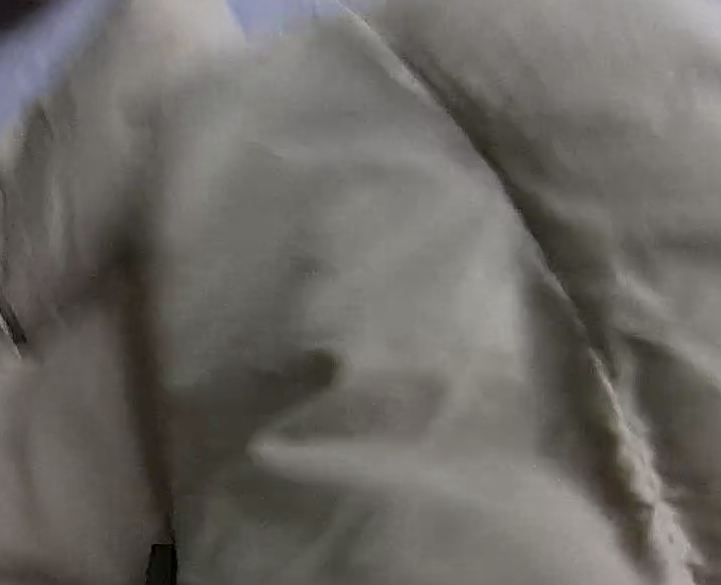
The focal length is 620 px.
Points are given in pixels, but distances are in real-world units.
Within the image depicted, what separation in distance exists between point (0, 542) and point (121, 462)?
0.044 meters

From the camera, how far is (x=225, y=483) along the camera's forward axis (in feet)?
0.321

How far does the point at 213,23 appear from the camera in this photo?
0.190 m

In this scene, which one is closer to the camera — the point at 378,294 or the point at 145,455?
the point at 378,294

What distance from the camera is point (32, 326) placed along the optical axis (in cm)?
18.8

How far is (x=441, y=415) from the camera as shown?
9.1 centimetres

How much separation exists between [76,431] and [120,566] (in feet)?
0.138

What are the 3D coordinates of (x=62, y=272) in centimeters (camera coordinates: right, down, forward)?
(-9.5, -0.9, 18.4)

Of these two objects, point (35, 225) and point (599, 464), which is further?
point (35, 225)

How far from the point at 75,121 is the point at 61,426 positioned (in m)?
0.101

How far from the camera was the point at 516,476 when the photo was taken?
0.281 feet

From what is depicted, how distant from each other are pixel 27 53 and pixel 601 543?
49.2 cm

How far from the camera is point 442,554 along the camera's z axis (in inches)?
3.06

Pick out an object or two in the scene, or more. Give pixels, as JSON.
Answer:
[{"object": "jacket", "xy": [411, 428]}]

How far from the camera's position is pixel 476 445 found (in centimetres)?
8.8

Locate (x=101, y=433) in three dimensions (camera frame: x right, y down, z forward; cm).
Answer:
(-6.4, 3.4, 14.0)

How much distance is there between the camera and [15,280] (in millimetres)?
190

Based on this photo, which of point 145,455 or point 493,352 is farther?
point 145,455
